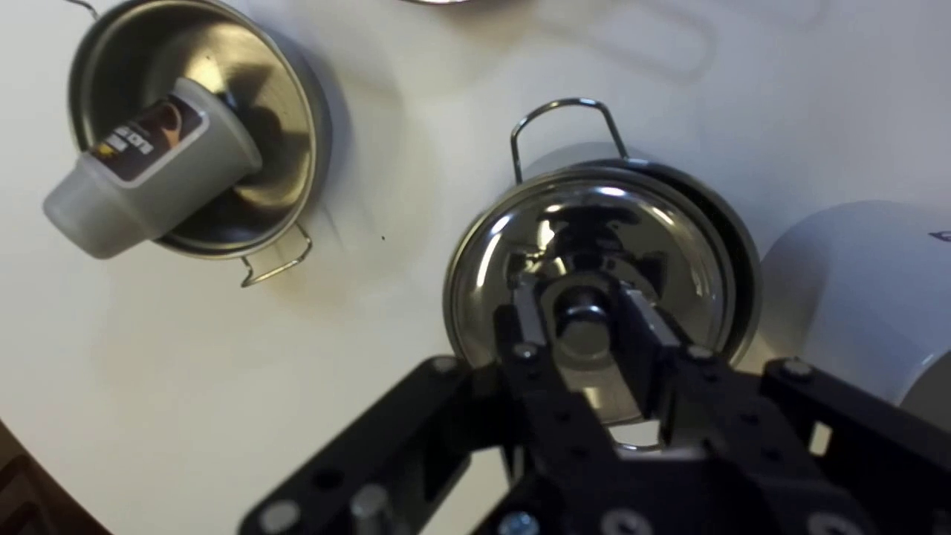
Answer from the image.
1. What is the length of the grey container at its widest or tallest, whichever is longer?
2.9 in.
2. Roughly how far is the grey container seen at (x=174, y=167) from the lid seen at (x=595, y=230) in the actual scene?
6.0 in.
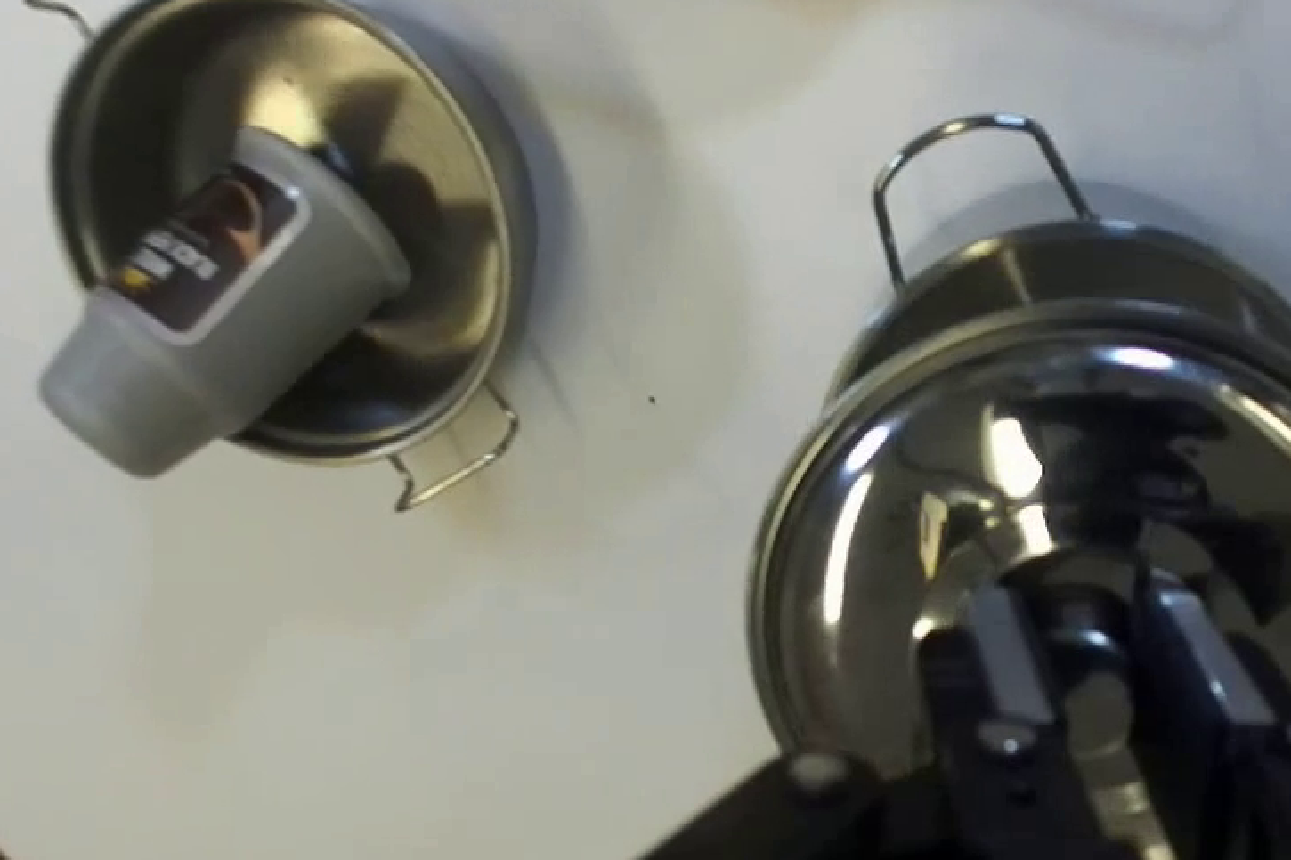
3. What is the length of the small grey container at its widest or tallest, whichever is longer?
2.9 in.
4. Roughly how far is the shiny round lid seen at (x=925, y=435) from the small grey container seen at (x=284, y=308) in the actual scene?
6.1 in.
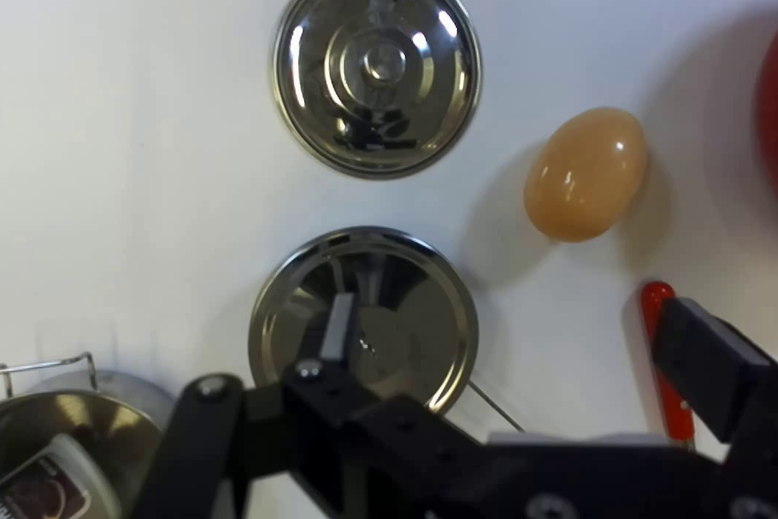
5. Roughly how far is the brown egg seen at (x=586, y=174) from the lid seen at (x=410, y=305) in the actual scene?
3.6 in.
